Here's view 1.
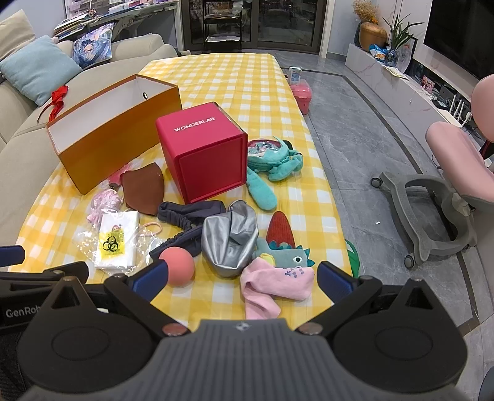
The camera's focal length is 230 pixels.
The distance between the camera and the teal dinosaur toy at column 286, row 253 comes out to 29.3 cm.
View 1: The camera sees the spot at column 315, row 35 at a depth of 206.3 cm.
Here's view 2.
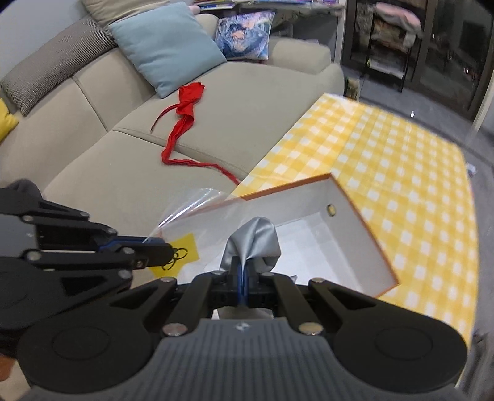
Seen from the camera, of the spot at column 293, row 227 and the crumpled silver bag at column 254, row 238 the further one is the spot at column 293, row 227.
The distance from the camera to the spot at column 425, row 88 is 154.7 cm.
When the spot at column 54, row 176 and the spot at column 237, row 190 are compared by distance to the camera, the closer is the spot at column 237, row 190.
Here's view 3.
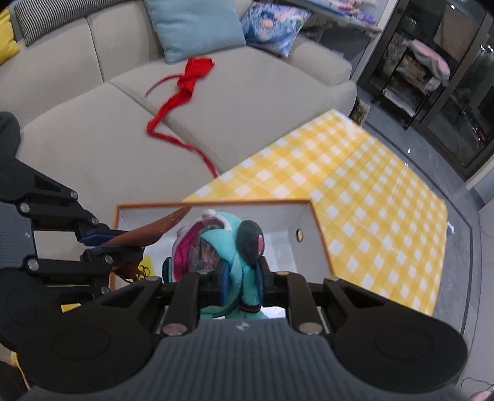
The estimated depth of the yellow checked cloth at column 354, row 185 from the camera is 54.0 cm.
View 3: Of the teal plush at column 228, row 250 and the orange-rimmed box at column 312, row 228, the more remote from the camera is the orange-rimmed box.
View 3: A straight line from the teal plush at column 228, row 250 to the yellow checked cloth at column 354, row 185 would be 49.7 cm long.
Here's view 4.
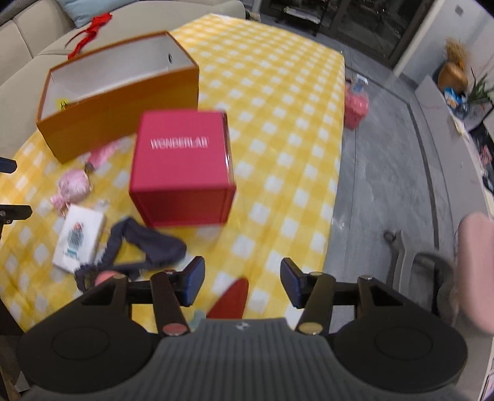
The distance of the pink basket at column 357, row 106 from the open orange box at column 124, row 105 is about 105.6 cm.
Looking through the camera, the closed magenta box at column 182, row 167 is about 23.3 cm away.
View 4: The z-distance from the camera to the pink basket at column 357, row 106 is 96.8 cm.
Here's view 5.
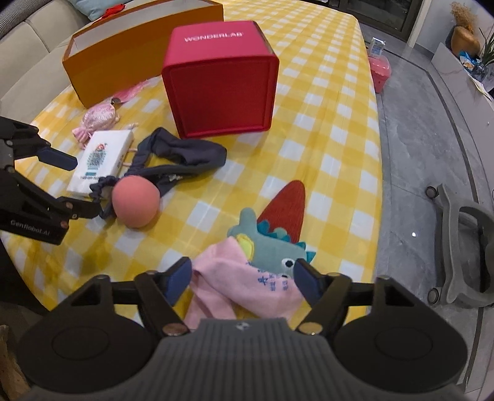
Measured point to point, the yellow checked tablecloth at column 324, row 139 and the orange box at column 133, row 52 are 32.9 cm apart.
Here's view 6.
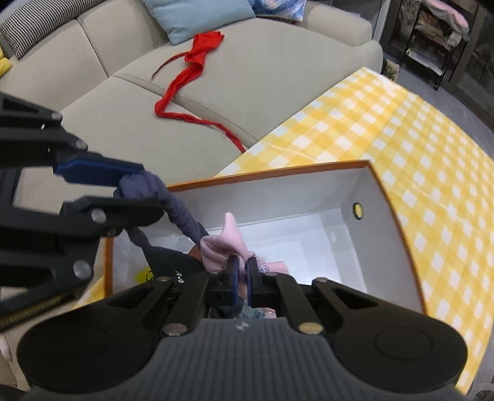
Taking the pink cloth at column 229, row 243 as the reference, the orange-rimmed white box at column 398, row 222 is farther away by 3.8 cm.
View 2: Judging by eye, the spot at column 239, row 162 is 55.2 cm from the camera.
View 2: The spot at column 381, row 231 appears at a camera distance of 40.6 cm.
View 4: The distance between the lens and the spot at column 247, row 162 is 38.8 cm.
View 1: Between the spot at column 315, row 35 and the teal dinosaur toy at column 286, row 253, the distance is 285.9 cm.
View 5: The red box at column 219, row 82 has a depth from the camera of 20.7 cm.
